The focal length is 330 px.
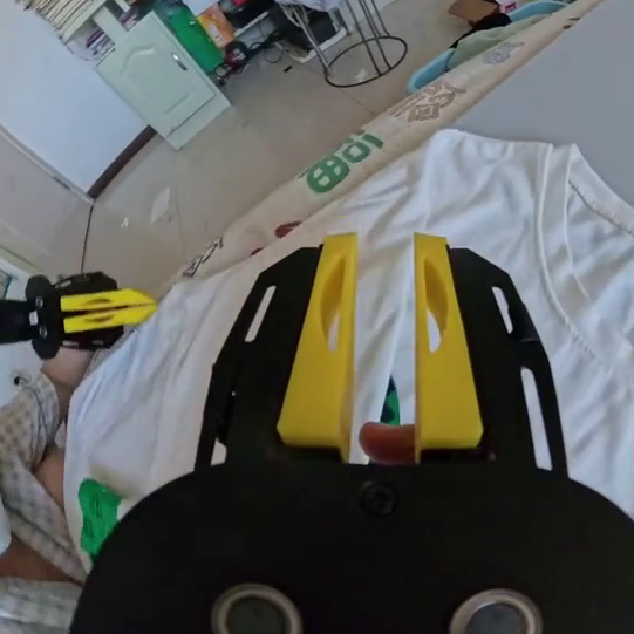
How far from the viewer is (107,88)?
1.65 m

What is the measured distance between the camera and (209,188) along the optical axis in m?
1.41

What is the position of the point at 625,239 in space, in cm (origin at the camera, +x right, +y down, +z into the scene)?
(20.8, -4.2, 15.6)

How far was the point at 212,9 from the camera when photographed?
4.227 feet

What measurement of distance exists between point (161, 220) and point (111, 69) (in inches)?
32.61

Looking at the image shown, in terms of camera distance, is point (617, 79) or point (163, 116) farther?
point (163, 116)

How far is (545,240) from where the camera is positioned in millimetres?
187

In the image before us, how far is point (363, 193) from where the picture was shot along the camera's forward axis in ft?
0.88

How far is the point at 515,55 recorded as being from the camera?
0.864ft

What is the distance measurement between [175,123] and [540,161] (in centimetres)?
195.1

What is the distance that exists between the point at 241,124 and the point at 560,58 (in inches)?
62.18

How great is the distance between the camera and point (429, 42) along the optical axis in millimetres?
1032

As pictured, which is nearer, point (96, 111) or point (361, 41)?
point (361, 41)

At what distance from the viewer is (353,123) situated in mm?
1089

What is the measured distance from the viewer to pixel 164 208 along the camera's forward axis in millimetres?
1566

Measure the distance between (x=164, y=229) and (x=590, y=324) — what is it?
1667mm

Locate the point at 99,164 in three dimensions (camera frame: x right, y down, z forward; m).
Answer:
(-1.725, -1.031, 2.093)

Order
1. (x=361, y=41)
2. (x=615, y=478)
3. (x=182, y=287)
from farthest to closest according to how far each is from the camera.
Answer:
(x=361, y=41)
(x=182, y=287)
(x=615, y=478)

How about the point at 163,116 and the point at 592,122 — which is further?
the point at 163,116

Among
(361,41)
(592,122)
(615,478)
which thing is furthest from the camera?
(361,41)

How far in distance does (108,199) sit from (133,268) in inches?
40.11

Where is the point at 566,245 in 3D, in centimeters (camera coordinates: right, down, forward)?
(16.9, -4.2, 17.8)

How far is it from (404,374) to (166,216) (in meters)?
1.62
